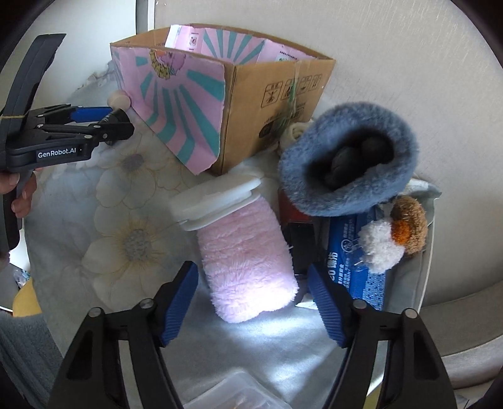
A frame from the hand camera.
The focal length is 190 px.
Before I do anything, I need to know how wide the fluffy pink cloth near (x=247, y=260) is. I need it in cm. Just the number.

4.9

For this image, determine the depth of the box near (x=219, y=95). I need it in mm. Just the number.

99

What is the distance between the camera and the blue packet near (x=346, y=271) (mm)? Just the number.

118

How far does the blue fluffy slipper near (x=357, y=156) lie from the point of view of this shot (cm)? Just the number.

11.4

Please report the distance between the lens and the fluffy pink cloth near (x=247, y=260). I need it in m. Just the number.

0.102

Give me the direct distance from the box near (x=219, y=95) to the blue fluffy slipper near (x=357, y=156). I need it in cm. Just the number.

9.8

